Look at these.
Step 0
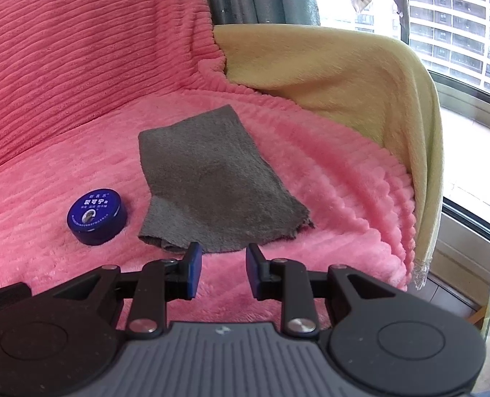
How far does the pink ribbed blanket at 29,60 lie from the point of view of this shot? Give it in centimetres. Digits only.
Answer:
33.4
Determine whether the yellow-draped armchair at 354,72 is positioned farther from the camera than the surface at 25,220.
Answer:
Yep
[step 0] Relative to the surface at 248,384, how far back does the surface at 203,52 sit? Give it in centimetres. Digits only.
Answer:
49.7
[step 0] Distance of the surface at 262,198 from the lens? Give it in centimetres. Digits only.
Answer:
24.9
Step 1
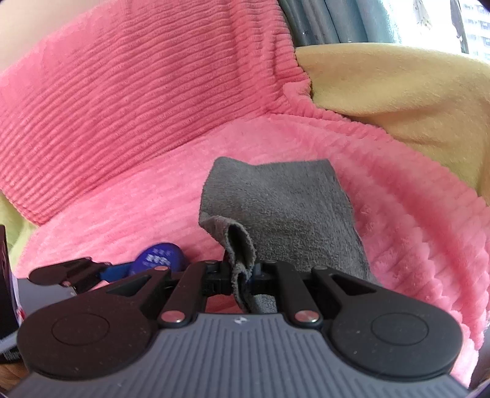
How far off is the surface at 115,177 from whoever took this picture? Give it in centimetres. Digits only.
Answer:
45.5
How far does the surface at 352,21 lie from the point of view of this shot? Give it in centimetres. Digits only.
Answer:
31.7
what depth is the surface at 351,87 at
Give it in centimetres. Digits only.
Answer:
32.8
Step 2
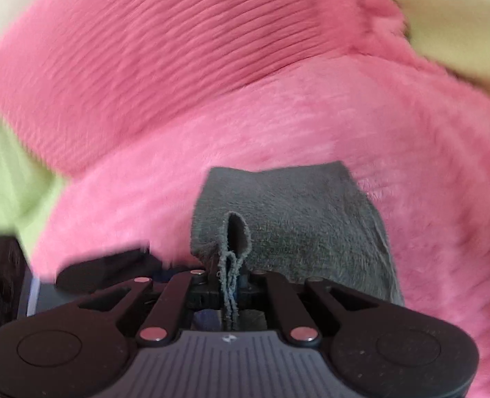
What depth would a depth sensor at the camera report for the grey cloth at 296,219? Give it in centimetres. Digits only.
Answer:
15.0
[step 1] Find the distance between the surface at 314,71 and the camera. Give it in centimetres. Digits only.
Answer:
39.7
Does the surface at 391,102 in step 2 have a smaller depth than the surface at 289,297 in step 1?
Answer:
Nope
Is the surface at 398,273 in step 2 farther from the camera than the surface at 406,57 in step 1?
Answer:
Nope
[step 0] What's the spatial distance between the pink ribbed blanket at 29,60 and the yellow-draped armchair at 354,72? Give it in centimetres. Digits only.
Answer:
56.7
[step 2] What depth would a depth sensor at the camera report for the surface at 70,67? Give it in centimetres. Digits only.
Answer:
34.7
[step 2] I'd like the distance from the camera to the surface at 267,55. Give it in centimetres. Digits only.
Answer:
39.5
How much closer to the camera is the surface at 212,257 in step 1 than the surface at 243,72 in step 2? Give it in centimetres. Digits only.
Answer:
18.9
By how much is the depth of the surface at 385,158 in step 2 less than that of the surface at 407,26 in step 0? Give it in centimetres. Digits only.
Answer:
106.3
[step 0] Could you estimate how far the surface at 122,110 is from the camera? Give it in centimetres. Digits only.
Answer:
51.5
